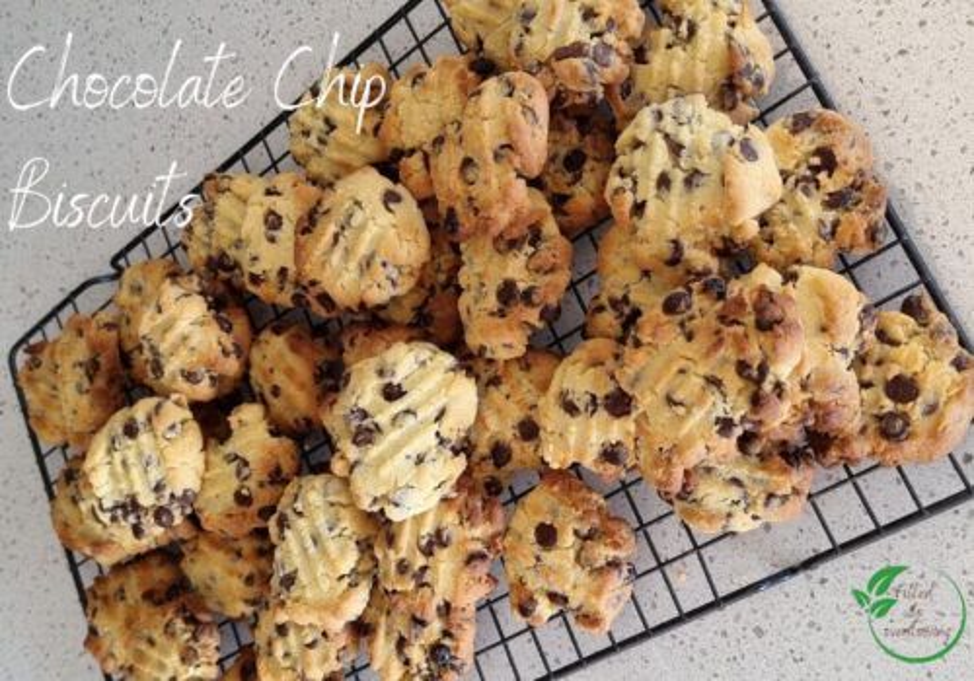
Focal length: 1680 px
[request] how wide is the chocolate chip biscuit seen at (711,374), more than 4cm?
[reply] yes
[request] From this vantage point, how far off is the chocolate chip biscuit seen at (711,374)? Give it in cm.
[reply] approximately 51.9cm
